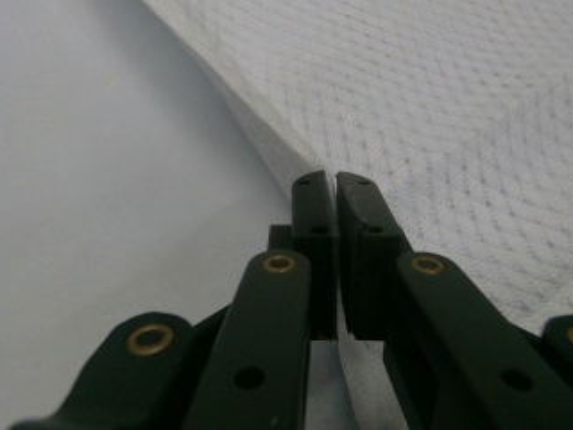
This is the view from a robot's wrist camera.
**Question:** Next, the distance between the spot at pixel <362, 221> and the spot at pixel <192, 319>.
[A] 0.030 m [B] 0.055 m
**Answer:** [B] 0.055 m

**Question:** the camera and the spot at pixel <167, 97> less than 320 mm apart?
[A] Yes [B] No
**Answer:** [A] Yes

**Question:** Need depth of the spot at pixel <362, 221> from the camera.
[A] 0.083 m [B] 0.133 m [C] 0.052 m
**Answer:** [A] 0.083 m

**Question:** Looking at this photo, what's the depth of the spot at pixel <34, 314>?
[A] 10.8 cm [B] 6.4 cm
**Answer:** [A] 10.8 cm

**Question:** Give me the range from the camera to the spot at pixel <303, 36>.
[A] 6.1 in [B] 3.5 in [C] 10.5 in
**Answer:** [A] 6.1 in

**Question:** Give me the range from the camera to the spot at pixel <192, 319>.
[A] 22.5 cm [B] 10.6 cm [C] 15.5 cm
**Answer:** [B] 10.6 cm

